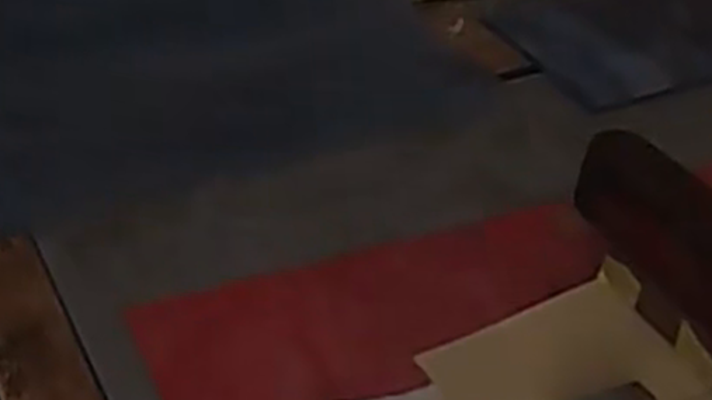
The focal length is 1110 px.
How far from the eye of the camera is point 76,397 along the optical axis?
1.260 feet

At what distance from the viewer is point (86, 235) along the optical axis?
44.4 centimetres

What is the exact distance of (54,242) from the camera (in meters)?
0.44

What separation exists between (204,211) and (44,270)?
0.07 metres

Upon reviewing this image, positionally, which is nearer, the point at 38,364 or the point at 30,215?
the point at 38,364

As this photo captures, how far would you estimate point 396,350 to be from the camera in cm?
41.0

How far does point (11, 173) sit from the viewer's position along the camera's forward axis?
0.46 metres

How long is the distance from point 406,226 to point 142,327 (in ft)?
0.39

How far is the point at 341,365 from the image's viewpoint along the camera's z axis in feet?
1.32

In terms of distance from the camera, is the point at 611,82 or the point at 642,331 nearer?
the point at 642,331

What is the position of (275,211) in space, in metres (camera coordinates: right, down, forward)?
(-0.034, 0.005, 0.467)

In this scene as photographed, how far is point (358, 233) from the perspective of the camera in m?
0.46

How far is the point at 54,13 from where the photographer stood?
571 mm

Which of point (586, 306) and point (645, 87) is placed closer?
point (586, 306)

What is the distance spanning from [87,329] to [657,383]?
20.6 centimetres

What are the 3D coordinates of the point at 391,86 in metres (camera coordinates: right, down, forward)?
(0.017, -0.056, 0.553)

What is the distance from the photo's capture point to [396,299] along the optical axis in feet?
1.42

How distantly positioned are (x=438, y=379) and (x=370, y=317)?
37 millimetres

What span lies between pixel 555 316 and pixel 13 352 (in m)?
0.20

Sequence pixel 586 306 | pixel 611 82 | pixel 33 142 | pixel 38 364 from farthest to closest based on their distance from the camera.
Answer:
pixel 611 82
pixel 33 142
pixel 586 306
pixel 38 364

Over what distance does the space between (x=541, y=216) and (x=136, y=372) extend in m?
0.18

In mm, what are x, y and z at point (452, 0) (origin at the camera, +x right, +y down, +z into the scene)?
(53, -110, 615)

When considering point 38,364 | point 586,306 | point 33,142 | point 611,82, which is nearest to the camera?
point 38,364
